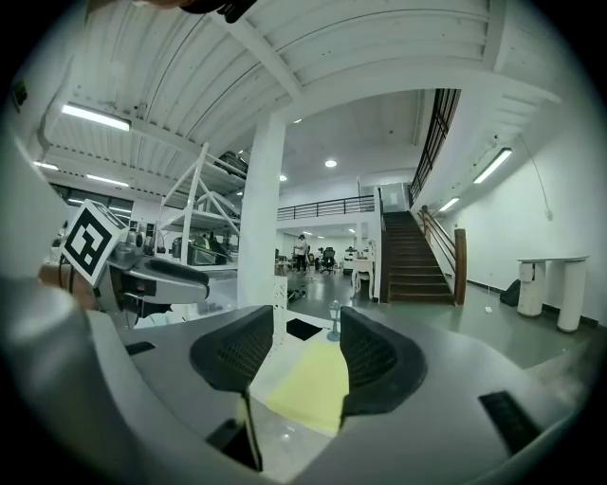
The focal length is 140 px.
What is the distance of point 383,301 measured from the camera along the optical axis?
222.1cm

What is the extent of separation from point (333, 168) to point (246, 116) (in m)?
6.161

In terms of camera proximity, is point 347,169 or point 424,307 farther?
point 347,169

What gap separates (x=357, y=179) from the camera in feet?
22.786

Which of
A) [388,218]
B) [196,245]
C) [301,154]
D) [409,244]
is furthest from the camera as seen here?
[301,154]

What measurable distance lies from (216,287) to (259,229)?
640 mm

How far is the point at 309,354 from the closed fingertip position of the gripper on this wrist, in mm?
520

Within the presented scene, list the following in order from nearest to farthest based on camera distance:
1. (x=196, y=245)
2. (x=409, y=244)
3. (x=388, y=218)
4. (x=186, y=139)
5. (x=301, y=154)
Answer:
(x=196, y=245)
(x=186, y=139)
(x=409, y=244)
(x=388, y=218)
(x=301, y=154)

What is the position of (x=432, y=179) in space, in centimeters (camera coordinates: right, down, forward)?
(302.2, -136.0, 260.5)

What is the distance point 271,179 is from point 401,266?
3210 mm

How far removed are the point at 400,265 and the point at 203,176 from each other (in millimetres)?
3855

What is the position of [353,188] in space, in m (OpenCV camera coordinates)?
(2.475, -2.525, 7.018)

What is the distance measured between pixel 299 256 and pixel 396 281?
4.617 m

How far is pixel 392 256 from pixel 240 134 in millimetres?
3968

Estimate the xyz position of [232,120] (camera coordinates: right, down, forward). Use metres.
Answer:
(-1.004, -1.608, 1.540)

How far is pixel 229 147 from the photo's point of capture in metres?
1.765

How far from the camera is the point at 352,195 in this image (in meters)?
6.986

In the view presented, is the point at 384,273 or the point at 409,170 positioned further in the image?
the point at 409,170

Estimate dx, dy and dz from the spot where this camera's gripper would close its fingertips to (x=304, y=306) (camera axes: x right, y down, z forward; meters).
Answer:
(-0.001, 1.107, 2.139)

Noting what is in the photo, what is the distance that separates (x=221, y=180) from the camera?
4.234ft

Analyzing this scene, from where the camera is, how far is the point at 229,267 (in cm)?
117.0

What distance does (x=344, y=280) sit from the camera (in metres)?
4.397

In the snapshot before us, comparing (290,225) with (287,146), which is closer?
(287,146)

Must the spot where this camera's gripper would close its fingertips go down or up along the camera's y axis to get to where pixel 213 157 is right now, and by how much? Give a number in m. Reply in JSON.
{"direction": "up", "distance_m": 0.724}

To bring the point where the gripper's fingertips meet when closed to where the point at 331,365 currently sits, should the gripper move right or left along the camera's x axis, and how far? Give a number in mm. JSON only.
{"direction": "right", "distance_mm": 94}

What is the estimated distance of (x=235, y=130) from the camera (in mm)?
1631

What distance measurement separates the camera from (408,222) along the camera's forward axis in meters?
4.612
